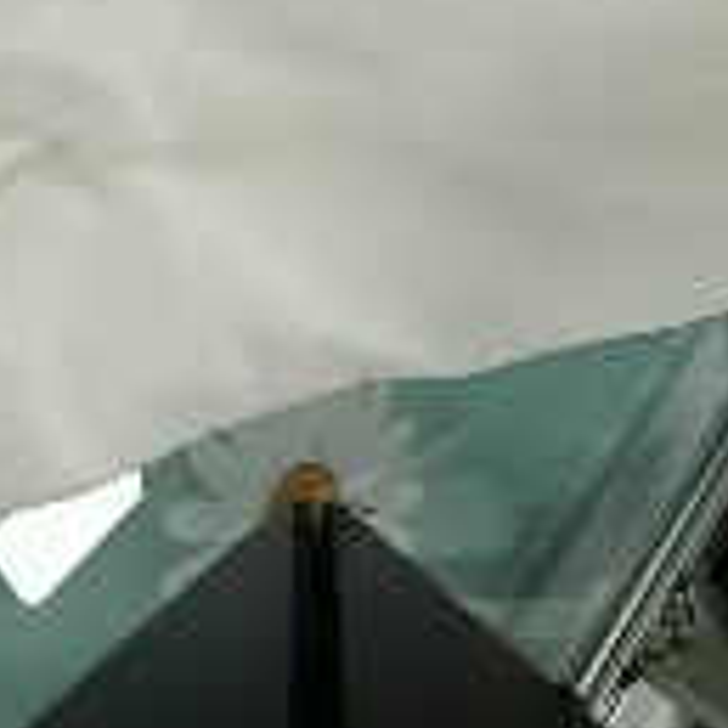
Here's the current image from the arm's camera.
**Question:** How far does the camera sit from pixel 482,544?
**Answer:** Somewhere near 50.3 centimeters.

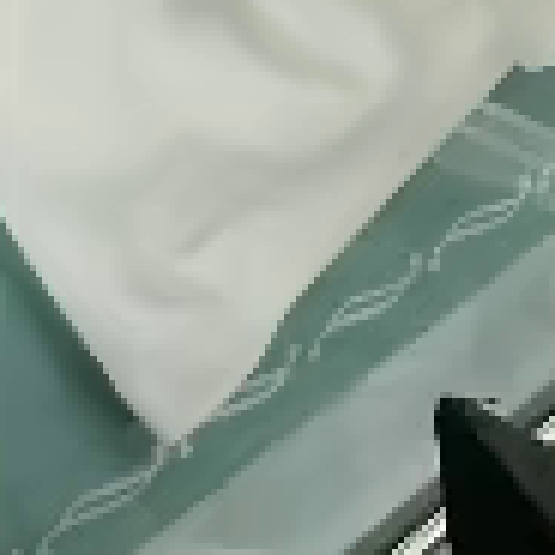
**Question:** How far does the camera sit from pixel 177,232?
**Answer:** Somewhere near 25.4 centimeters.

